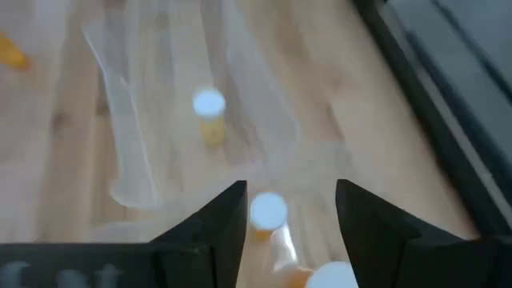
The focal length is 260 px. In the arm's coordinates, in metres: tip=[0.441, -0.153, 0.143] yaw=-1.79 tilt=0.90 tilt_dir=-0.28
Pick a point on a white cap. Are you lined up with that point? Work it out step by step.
White cap: at (269, 208)
Where the gripper would land if it went straight down: (263, 234)
Gap right in the picture ≈ 0.004 m
Gap up in the picture ≈ 0.016 m
Picture right, in the arm's axes = (cos(yaw), sin(yaw)) = (cos(-1.79), sin(-1.79)) = (-0.217, -0.976)
Picture up, in the arm's axes = (-sin(yaw), cos(yaw)) = (0.976, -0.217)
Move = gap right × picture right + gap up × picture up = 0.004 × (-0.217, -0.976) + 0.016 × (0.976, -0.217) = (0.015, -0.007) m
Target = tip + move = (0.441, -0.153) + (0.015, -0.007) = (0.456, -0.160) m
Length of the move = √(0.015² + (-0.007)²) = 0.017 m
Lined up (within 0.02 m)? 0.017 < 0.02, so yes
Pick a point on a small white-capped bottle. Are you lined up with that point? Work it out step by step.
Small white-capped bottle: at (209, 98)
Where the gripper would land if it went straight down: (263, 234)
Gap right in the picture ≈ -0.046 m
Gap up in the picture ≈ 0.107 m
Picture right, in the arm's axes = (cos(yaw), sin(yaw)) = (cos(-1.79), sin(-1.79)) = (-0.217, -0.976)
Picture up, in the arm's axes = (-sin(yaw), cos(yaw)) = (0.976, -0.217)
Move = gap right × picture right + gap up × picture up = -0.046 × (-0.217, -0.976) + 0.107 × (0.976, -0.217) = (0.114, 0.022) m
Target = tip + move = (0.441, -0.153) + (0.114, 0.022) = (0.555, -0.131) m
Length of the move = √(0.114² + 0.022²) = 0.116 m
Lined up (within 0.02 m)? 0.116 ≥ 0.02, so no
